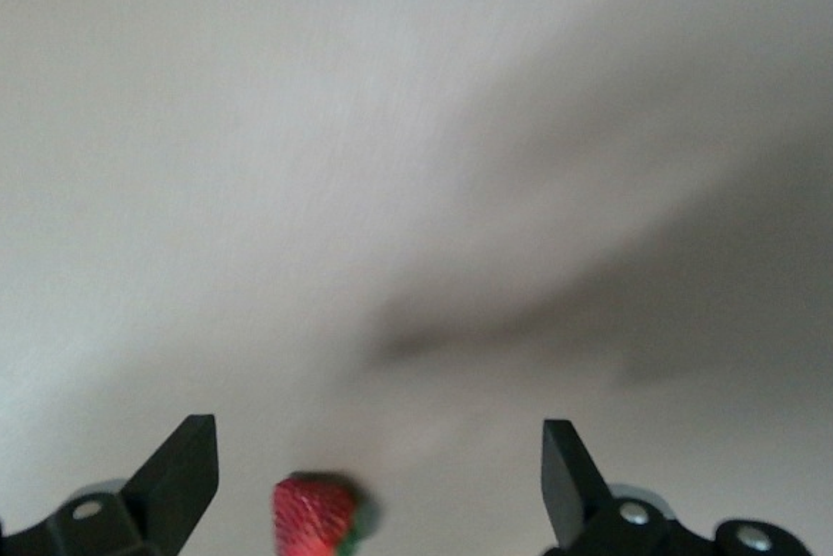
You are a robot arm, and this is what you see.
Input: Find the left/right offset of the red strawberry seen at <313, 508> relative to the tips of the gripper. In inches, please.
Output: left: 1.2 inches
Input: Please estimate how far the red strawberry seen at <313, 508> lies ahead of the gripper tips along its pointing axis. In inches, please.
Output: 2.0 inches
